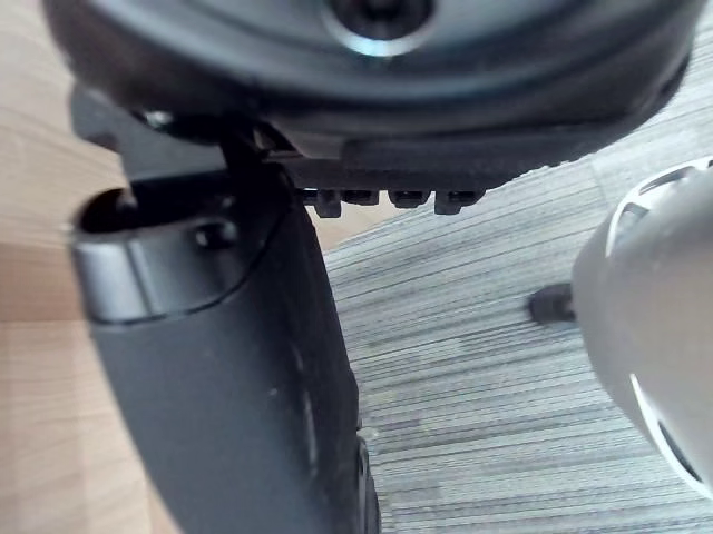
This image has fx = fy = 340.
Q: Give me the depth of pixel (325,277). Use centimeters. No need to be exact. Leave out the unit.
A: 8
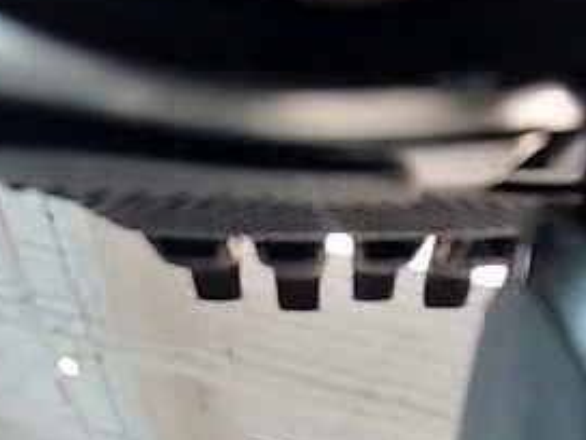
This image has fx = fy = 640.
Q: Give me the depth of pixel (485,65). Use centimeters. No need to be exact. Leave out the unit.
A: 5
